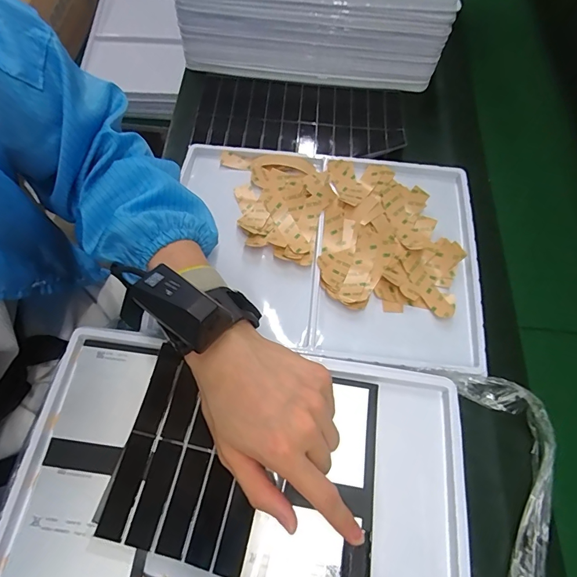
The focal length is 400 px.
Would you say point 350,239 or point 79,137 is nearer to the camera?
point 79,137

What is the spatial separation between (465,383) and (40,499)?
34.9cm

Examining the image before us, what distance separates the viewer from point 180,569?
0.268 metres

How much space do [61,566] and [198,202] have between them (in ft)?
0.950

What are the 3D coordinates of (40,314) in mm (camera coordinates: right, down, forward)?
(-258, 26, 406)

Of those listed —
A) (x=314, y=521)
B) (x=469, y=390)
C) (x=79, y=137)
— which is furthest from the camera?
(x=469, y=390)

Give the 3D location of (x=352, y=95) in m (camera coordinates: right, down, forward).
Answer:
(0.088, -0.264, 0.547)

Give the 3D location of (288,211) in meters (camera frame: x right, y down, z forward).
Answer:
(0.000, -0.083, 0.426)

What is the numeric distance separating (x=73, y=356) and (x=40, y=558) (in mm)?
141

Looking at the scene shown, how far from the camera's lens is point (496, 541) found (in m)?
0.316

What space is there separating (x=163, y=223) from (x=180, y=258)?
0.032 m

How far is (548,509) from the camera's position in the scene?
325mm

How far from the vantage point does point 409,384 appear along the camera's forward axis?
0.332m

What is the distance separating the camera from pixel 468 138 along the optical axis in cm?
53.1

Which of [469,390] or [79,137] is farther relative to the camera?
[469,390]

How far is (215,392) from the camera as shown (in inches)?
10.87

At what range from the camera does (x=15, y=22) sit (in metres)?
0.272

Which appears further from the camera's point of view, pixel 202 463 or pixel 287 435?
pixel 202 463

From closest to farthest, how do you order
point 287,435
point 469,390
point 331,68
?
point 287,435 → point 469,390 → point 331,68

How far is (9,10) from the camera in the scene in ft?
0.883

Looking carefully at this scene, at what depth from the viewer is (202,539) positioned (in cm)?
27.4

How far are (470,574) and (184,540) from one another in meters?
0.199

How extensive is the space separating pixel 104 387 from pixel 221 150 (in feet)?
0.953
